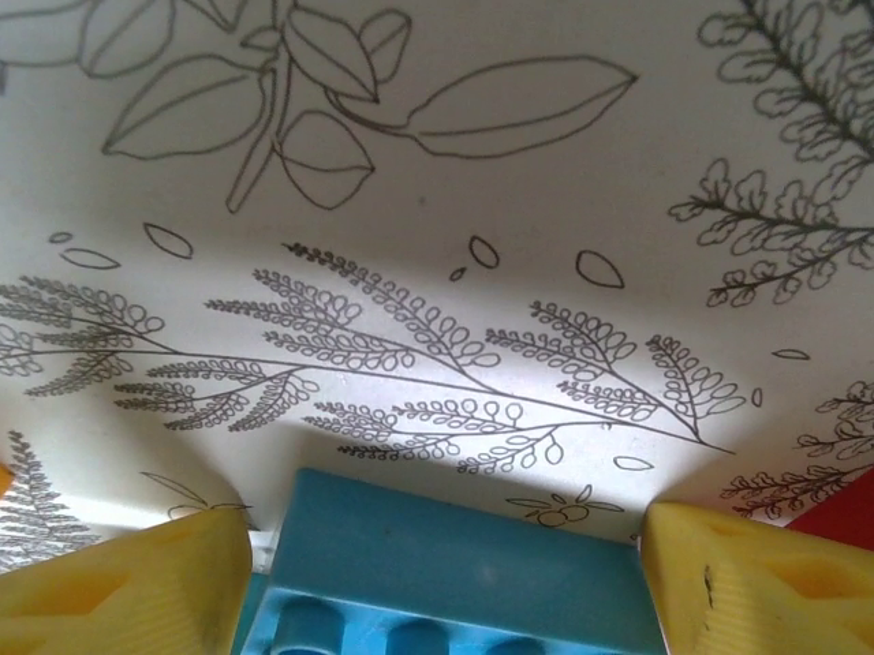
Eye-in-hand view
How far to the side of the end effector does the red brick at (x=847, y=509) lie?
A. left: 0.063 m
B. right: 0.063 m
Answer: B
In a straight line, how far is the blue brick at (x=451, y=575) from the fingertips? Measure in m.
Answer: 0.014 m.
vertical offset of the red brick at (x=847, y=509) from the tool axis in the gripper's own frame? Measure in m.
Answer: Up: 0.010 m.
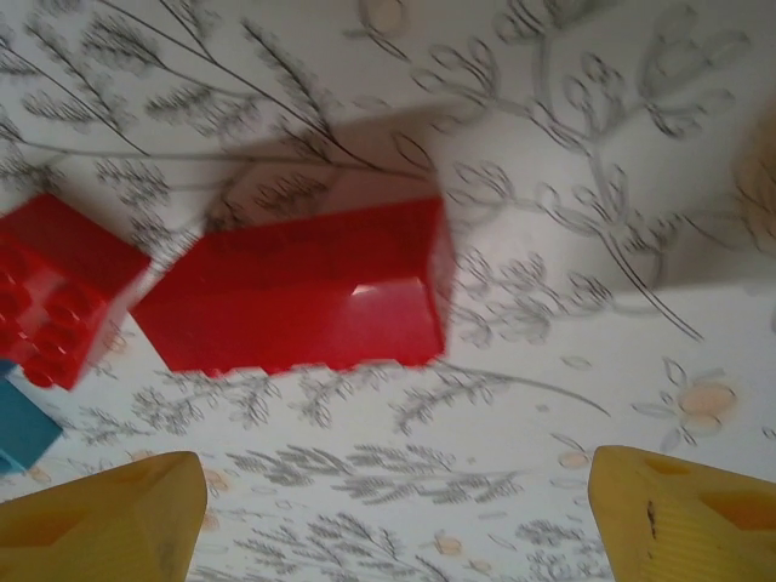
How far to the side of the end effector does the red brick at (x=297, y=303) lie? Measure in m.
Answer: Left: 0.018 m.
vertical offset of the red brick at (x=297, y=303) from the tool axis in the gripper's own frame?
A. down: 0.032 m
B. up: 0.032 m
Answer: B
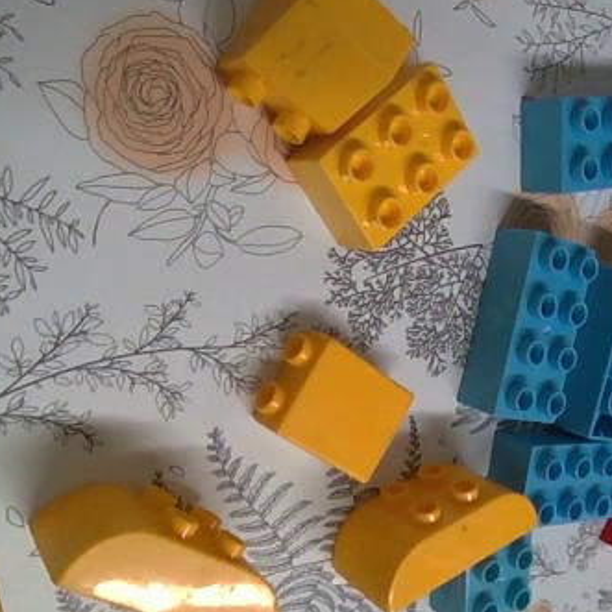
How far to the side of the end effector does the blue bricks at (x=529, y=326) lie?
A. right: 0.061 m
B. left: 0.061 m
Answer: A
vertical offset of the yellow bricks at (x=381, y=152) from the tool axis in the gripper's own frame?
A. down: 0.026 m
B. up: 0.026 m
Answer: B
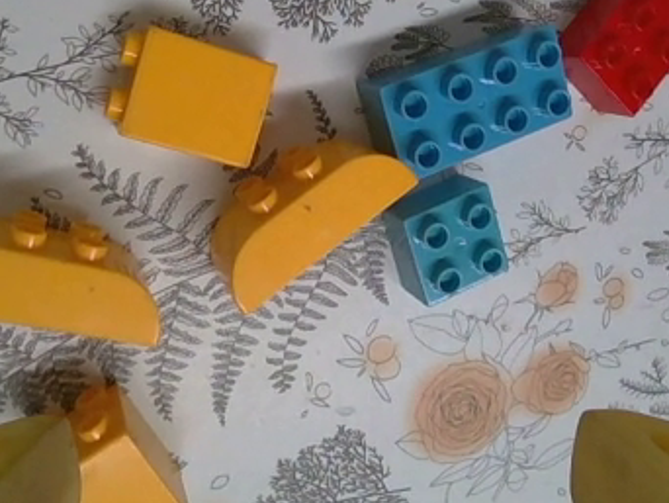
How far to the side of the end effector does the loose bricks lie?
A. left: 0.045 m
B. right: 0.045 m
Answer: B
